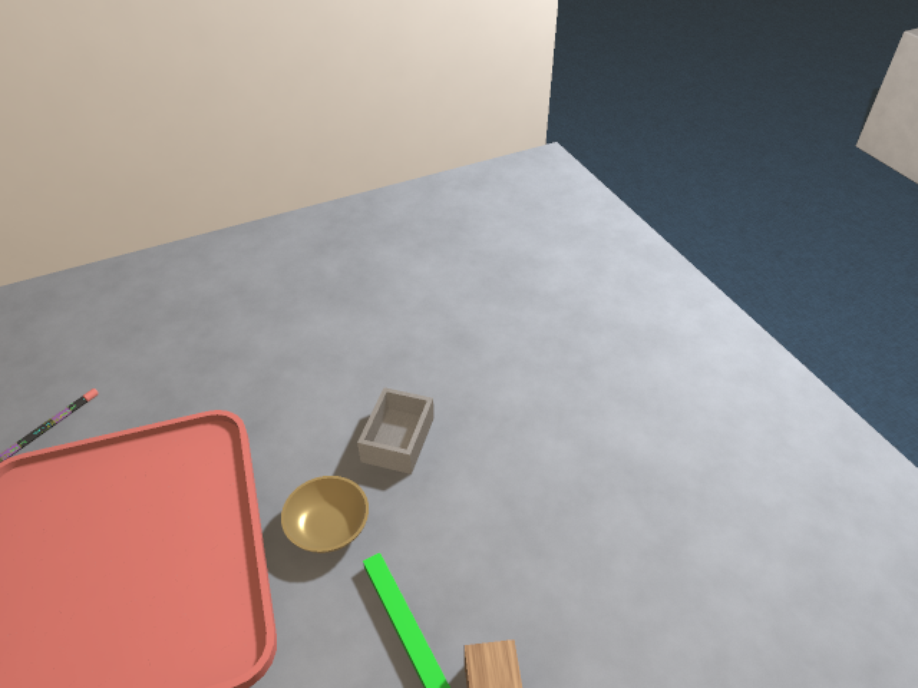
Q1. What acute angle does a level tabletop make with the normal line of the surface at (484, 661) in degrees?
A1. 90°

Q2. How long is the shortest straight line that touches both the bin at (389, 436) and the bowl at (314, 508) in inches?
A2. 1.5 inches

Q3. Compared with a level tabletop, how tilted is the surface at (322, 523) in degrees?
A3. 0°

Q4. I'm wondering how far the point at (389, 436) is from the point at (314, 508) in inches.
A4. 4.3 inches

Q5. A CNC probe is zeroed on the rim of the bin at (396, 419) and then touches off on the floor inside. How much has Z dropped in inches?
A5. 1.1 inches

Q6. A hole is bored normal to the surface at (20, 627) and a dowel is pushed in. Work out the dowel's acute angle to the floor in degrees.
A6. 90°

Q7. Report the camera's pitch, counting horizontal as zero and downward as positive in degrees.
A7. 45°

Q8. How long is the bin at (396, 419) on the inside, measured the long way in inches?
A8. 2.6 inches

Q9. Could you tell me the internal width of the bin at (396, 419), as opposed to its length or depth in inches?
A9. 1.8 inches

